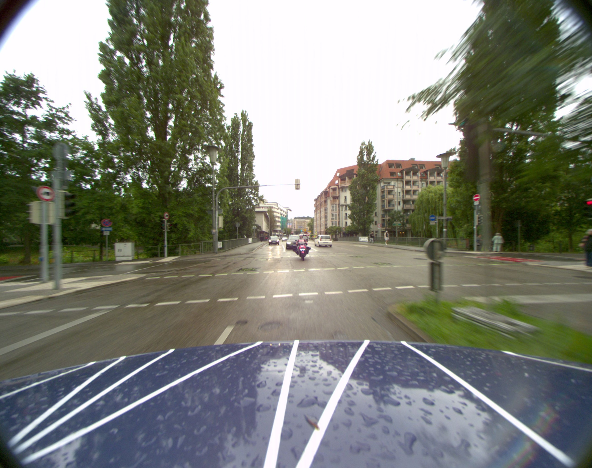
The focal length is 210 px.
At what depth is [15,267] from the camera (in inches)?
586

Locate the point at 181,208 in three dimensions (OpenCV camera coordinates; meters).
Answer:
(-9.73, -2.37, 17.47)

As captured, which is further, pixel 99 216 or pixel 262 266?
pixel 99 216

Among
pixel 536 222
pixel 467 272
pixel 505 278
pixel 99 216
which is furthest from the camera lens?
pixel 536 222

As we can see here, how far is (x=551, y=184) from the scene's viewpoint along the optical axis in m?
2.44

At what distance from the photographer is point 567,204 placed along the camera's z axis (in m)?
20.1

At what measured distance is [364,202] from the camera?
52177mm

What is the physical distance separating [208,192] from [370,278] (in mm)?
16021

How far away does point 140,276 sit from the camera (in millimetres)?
9589

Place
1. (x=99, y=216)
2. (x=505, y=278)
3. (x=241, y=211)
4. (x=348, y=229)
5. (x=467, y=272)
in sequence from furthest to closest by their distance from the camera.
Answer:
(x=348, y=229)
(x=241, y=211)
(x=99, y=216)
(x=467, y=272)
(x=505, y=278)

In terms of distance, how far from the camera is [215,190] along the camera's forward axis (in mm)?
18743

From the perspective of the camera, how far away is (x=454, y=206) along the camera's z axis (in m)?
21.3

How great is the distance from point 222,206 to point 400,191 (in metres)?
57.1

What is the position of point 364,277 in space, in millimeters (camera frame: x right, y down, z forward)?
(2616, 1611, 8046)

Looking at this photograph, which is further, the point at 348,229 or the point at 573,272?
the point at 348,229

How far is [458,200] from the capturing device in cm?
2087

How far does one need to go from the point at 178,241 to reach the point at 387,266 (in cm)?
1627

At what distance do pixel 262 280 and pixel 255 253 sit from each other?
11.7 meters

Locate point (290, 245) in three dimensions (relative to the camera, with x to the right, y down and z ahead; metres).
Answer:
(-0.71, 0.93, 22.14)

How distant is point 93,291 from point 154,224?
11086 millimetres

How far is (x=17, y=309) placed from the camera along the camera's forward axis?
5.43 metres

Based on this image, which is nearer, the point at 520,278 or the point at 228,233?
the point at 520,278

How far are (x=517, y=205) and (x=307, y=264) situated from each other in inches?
793
